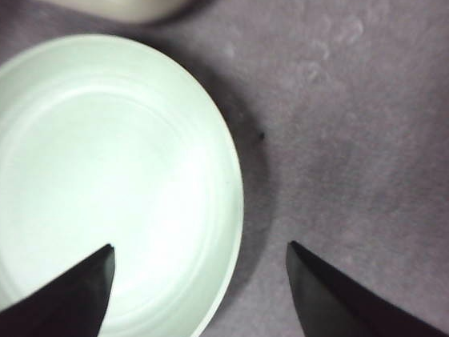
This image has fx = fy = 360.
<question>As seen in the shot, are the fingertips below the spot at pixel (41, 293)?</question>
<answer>No.</answer>
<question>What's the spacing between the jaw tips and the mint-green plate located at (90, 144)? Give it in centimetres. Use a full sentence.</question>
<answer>The Euclidean distance from the gripper fingertips to the mint-green plate is 13.6 cm.</answer>
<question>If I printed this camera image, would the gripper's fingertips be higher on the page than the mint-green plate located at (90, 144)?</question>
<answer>No.</answer>
